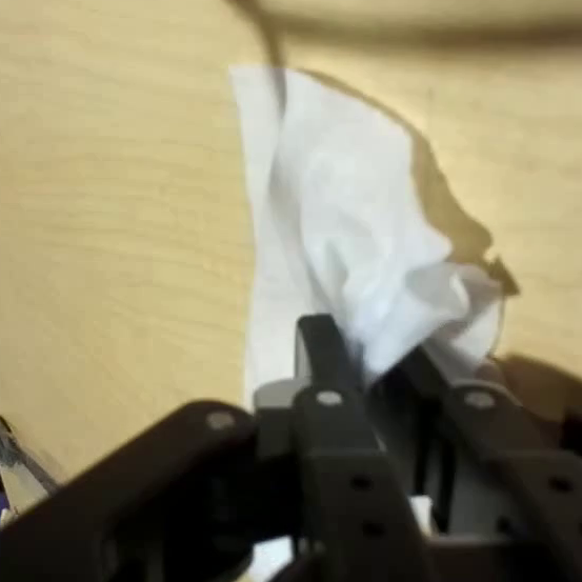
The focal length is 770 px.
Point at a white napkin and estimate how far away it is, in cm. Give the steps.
Location: (353, 252)
Edges: (361, 102), (374, 377)
Span in pixels = sqrt((374 - 361)^2 + (377 - 102)^2) = 275 px
Physical span: about 5.7 cm
Depth = focal length * physical span / span in pixels = 770 * 5.7 / 275 = 16.0 cm
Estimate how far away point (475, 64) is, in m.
0.140
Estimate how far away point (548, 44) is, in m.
0.127
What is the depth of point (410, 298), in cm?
14.8
